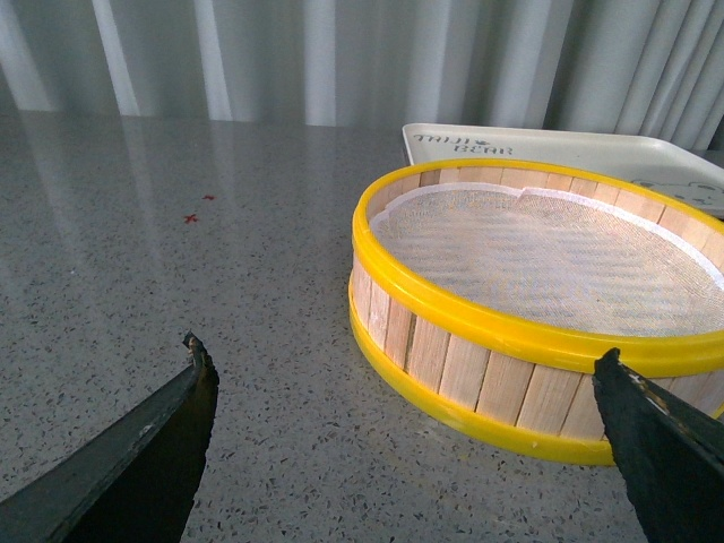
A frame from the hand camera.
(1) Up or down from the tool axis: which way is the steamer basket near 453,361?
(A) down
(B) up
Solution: (A) down
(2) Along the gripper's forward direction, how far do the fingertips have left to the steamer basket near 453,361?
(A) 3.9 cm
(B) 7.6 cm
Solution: (B) 7.6 cm
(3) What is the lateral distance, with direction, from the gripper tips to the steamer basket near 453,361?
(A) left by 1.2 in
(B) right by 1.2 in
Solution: (B) right by 1.2 in
